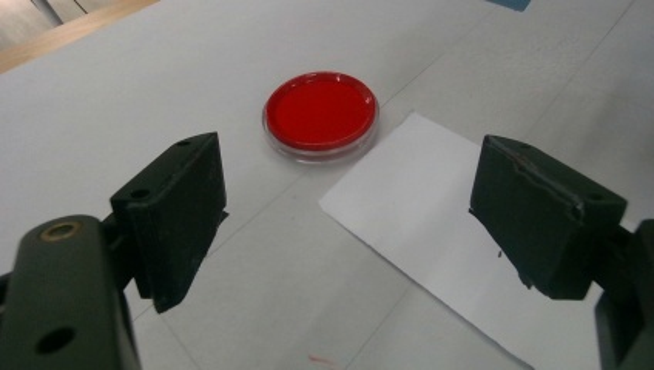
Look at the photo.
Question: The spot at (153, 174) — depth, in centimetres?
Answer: 7.6

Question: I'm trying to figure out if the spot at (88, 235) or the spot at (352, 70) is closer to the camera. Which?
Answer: spot at (88, 235)

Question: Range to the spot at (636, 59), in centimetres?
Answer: 25.8

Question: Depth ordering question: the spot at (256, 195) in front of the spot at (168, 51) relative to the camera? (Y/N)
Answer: Y

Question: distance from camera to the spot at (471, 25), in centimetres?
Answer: 29.9

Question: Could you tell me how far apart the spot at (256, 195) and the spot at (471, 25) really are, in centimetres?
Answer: 24.9

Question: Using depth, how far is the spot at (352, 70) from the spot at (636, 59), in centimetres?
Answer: 22.0

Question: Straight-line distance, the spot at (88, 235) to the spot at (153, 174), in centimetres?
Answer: 1.8

